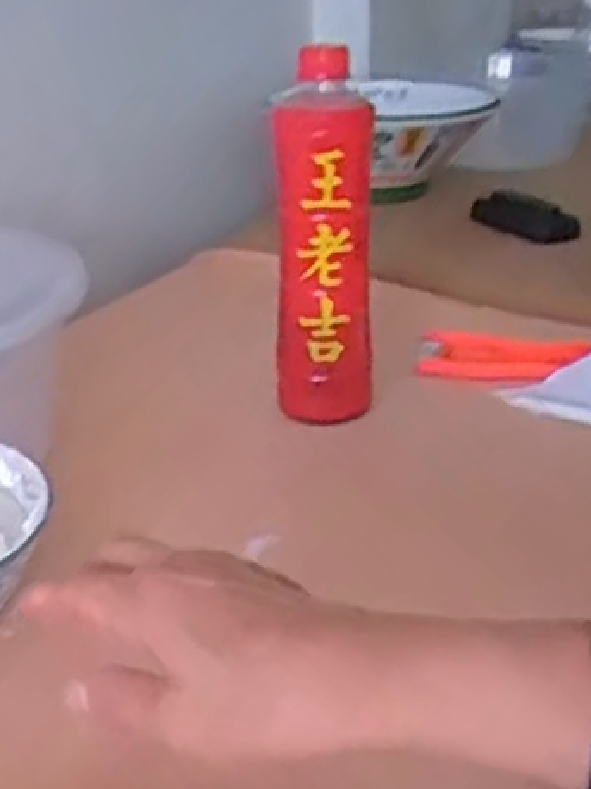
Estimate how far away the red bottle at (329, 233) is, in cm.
67.7
